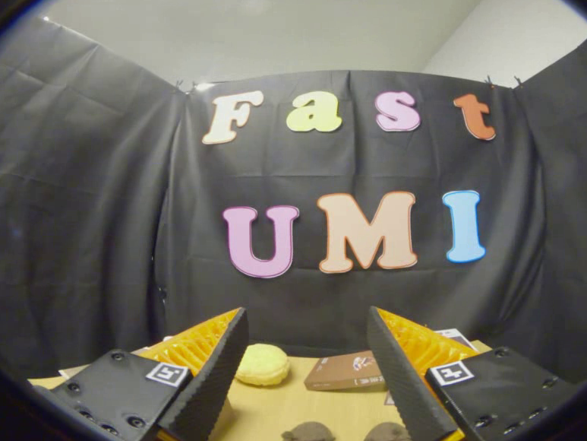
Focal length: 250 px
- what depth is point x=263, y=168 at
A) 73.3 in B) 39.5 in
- B) 39.5 in
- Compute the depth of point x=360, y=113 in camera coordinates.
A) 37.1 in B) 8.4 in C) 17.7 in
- A) 37.1 in
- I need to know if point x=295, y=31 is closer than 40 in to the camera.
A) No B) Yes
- A) No
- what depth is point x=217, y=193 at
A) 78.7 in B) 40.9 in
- B) 40.9 in
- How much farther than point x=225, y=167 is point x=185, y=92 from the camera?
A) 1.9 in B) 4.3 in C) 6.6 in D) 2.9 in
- C) 6.6 in
